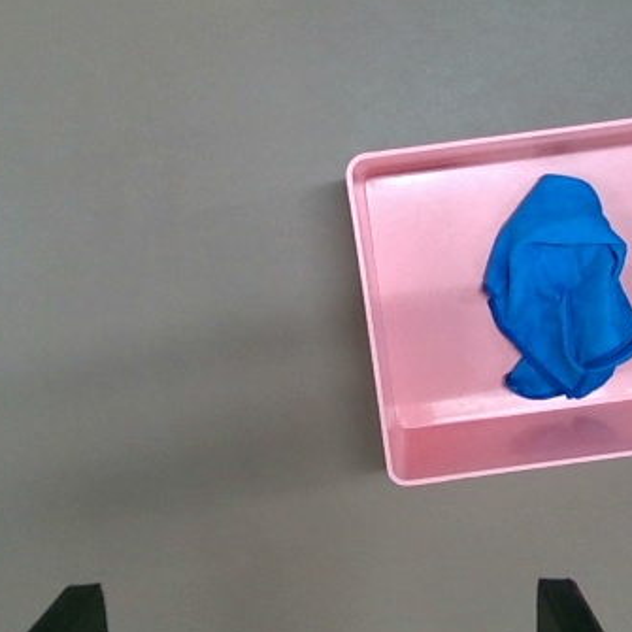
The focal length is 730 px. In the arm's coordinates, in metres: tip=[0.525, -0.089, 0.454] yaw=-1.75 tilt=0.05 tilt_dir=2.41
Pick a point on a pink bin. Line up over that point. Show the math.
Pink bin: at (378, 329)
Spot straight below the gripper: (366, 313)
Gap right in the picture ≈ 0.010 m
Gap up in the picture ≈ -0.005 m
Picture right, in the arm's axes = (cos(yaw), sin(yaw)) = (cos(-1.75), sin(-1.75)) = (-0.178, -0.984)
Picture up, in the arm's axes = (-sin(yaw), cos(yaw)) = (0.984, -0.178)
Move = gap right × picture right + gap up × picture up = 0.010 × (-0.178, -0.984) + (-0.005) × (0.984, -0.178) = (-0.007, -0.009) m
Goal = tip + move = (0.525, -0.089) + (-0.007, -0.009) = (0.518, -0.098) m
Length of the move = √((-0.007)² + (-0.009)²) = 0.011 m
Already lined up (within 0.02 m)? 0.011 < 0.02, so yes
